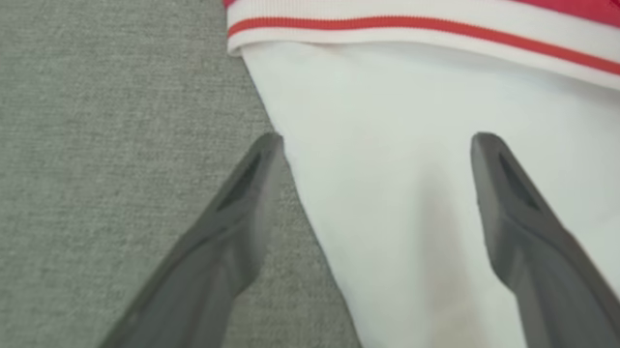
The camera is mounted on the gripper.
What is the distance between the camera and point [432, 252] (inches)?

~4.8 in

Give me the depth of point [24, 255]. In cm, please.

~12.6 cm

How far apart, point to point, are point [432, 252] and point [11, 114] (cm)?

~12.3 cm

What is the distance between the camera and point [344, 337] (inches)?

~4.5 in

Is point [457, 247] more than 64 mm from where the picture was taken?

yes

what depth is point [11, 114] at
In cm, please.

~14.3 cm

